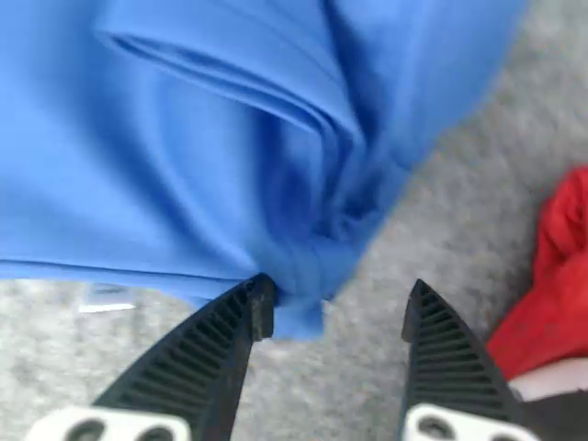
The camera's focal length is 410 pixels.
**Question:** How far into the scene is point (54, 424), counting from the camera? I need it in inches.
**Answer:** 2.7 in.

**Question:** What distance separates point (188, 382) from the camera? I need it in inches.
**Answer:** 3.4 in.

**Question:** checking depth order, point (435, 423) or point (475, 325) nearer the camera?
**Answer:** Point (435, 423).

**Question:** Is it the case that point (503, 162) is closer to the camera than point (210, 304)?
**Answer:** No.

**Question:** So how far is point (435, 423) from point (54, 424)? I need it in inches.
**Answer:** 2.6 in.

